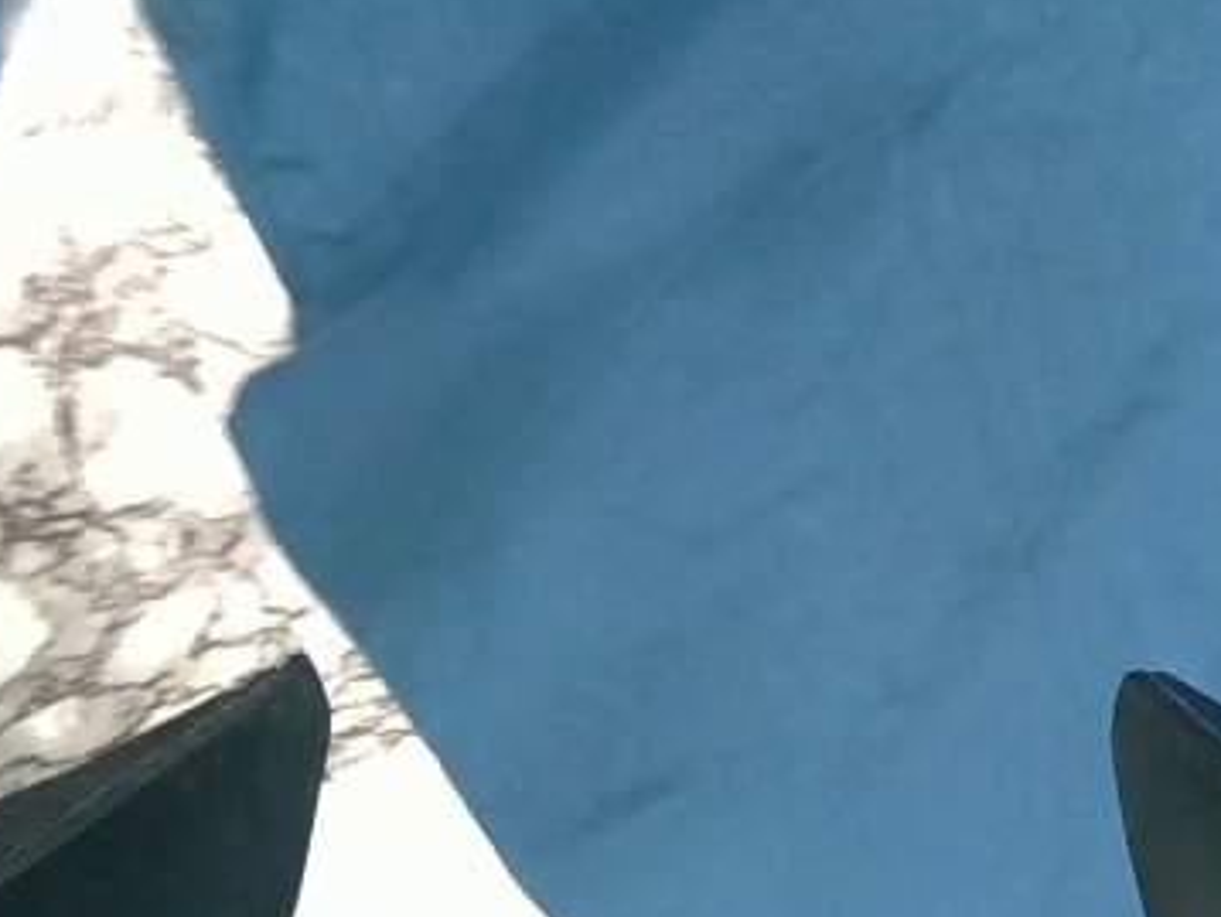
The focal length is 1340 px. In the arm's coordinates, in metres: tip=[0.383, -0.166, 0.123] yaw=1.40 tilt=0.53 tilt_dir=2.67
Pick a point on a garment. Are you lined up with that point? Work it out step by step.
Garment: pixel (939, 219)
Where the gripper would land: (646, 446)
Gap right in the image ≈ 0.052 m
Gap up in the image ≈ 0.038 m
Image right, in the arm's axes = (cos(yaw), sin(yaw)) = (cos(1.40), sin(1.40)) = (0.170, 0.985)
Image up, in the arm's axes = (-sin(yaw), cos(yaw)) = (-0.985, 0.170)
Move = gap right × image right + gap up × image up = 0.052 × (0.170, 0.985) + 0.038 × (-0.985, 0.170) = (-0.029, 0.058) m
Target = tip + move = (0.383, -0.166) + (-0.029, 0.058) = (0.354, -0.108) m
Length of the move = √((-0.029)² + 0.058²) = 0.065 m
Lined up (within 0.02 m)? 0.065 ≥ 0.02, so no
